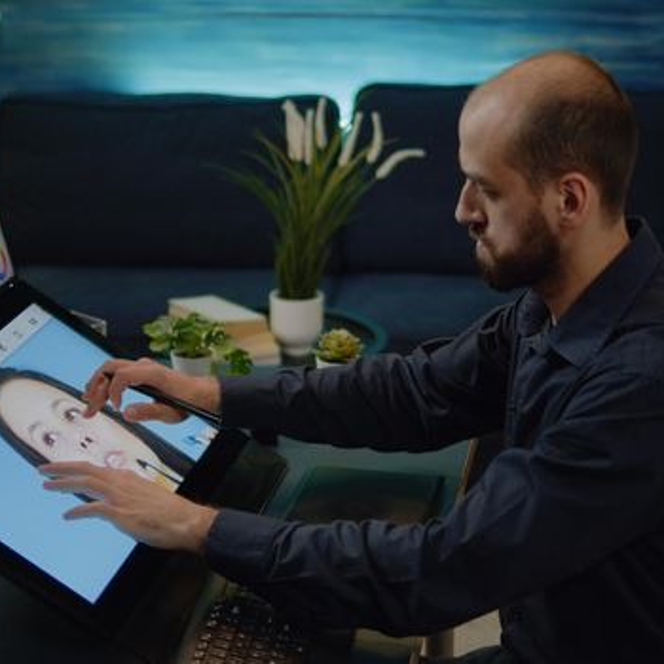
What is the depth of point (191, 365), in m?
2.373
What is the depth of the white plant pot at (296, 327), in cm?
290.4
